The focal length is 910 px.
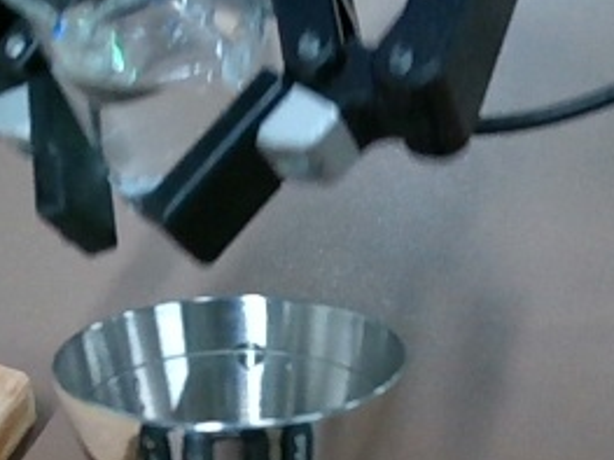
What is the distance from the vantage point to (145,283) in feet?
1.06

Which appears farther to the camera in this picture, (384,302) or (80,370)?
(384,302)

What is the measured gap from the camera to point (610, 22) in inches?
22.39

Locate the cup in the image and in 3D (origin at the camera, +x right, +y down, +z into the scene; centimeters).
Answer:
(131, 22), at (-3.3, -3.9, 17.6)

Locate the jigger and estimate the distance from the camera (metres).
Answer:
(225, 430), 0.104 metres

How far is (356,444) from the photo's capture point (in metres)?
0.11

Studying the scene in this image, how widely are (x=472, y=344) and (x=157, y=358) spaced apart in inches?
7.77

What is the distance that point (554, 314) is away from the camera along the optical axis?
336 mm

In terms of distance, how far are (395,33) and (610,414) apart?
0.17 m

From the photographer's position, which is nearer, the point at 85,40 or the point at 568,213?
the point at 85,40

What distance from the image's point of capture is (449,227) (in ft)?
1.23

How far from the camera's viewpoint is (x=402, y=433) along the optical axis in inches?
11.02

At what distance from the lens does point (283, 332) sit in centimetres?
14.3

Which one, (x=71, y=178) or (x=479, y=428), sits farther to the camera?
(x=479, y=428)

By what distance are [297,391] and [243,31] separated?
0.08 m

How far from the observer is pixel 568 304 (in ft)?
1.12

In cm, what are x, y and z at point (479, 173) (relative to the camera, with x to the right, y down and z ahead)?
(7.7, -2.4, 41.2)

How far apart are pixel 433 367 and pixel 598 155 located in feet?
0.59

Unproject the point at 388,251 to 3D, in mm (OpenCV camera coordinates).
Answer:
(32, 9, 357)
